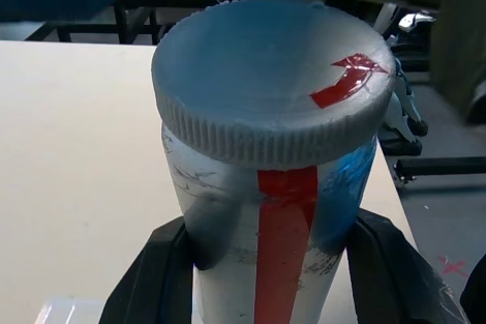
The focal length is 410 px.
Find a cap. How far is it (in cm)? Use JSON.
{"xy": [270, 84], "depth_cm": 7.6}
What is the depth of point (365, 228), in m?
0.103
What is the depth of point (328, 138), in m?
0.071
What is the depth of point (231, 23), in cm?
8.9
